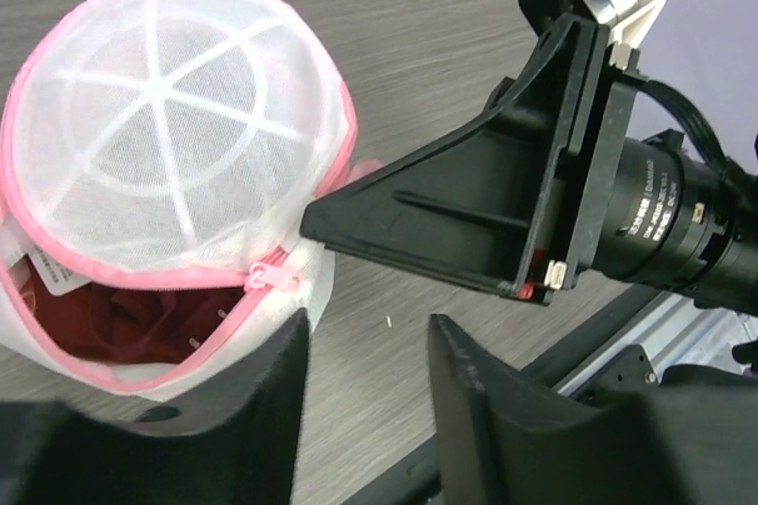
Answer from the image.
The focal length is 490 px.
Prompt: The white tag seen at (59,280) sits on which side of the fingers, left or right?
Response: Left

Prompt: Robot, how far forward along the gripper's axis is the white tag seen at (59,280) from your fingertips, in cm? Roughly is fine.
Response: 5 centimeters

